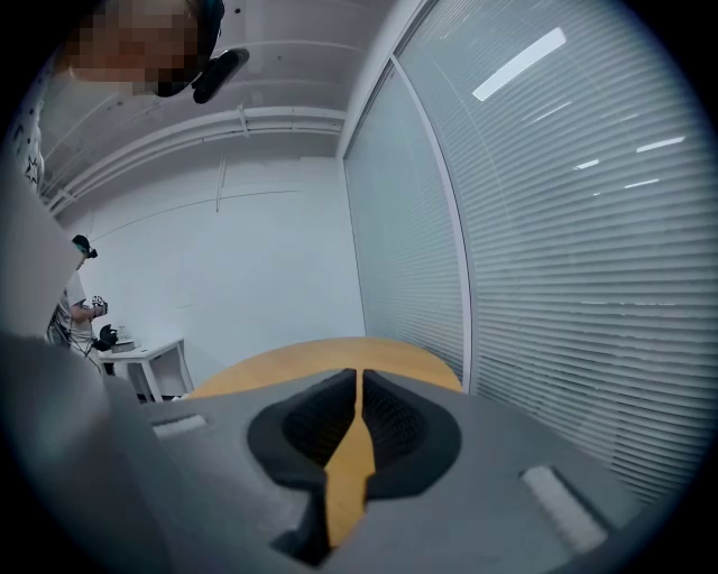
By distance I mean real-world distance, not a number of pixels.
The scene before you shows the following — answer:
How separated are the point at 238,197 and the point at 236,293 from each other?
41.96 inches

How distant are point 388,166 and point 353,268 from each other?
3.210 feet

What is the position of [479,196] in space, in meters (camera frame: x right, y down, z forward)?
(0.391, -0.288, 0.440)

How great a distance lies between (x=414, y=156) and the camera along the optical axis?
686mm

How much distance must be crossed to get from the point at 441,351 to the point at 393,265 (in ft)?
1.829

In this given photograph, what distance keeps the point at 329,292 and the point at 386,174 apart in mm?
1196

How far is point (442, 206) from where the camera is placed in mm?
603

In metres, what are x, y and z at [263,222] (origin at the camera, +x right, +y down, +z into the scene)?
(-1.016, -0.678, 1.610)

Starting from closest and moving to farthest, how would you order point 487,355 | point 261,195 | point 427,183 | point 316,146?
1. point 487,355
2. point 427,183
3. point 261,195
4. point 316,146

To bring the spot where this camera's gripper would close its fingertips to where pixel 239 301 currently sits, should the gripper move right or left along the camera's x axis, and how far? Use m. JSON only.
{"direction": "left", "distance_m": 1.182}

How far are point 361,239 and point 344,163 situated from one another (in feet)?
3.249

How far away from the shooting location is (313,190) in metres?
1.792

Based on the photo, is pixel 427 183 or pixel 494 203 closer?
pixel 494 203

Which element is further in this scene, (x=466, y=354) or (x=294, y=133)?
(x=294, y=133)

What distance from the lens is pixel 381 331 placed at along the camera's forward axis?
1260 mm

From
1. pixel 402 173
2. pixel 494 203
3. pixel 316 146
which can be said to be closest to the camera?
pixel 494 203

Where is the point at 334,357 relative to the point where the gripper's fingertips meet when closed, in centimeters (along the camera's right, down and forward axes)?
(-10.3, 28.2, 65.0)

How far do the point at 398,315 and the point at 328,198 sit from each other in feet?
5.117

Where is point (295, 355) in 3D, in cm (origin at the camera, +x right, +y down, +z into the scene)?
(-32.2, 36.1, 80.6)

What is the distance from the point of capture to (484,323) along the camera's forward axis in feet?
1.595

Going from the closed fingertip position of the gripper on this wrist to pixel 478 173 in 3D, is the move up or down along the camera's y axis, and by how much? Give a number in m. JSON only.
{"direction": "up", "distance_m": 0.419}

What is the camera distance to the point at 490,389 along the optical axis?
1.473ft

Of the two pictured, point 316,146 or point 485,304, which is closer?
point 485,304

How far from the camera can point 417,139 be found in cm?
63.3

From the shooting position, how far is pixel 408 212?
80.8 cm

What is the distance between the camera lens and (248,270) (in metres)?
1.538

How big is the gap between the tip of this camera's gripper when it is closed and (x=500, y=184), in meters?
0.608
